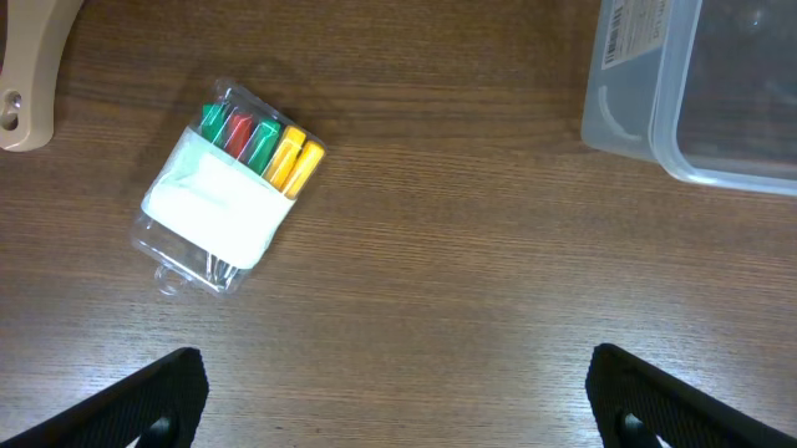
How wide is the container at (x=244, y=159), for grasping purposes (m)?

~0.068 meters

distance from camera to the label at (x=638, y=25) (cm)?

~18.0 centimeters

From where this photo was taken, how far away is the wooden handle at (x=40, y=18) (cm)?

~22.1 centimeters

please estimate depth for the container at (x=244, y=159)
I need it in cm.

~22.2 centimeters

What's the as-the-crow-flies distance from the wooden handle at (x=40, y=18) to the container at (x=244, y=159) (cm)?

~13.7 centimeters

